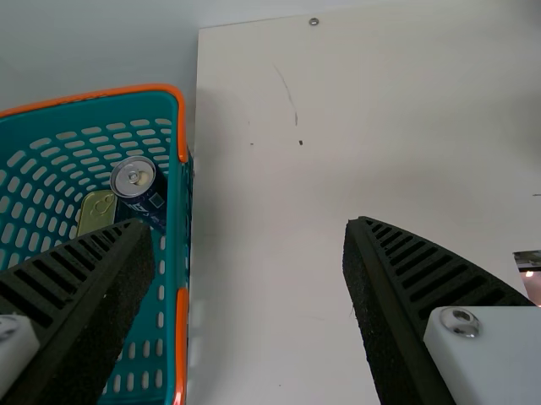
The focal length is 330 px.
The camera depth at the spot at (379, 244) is 10.2 centimeters.
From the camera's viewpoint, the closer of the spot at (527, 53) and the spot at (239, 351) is the spot at (239, 351).
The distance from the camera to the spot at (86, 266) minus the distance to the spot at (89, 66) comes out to -44.1 centimeters.
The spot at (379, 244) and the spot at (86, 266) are 8.6 centimeters apart.
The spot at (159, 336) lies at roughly 44.8 centimeters from the camera.
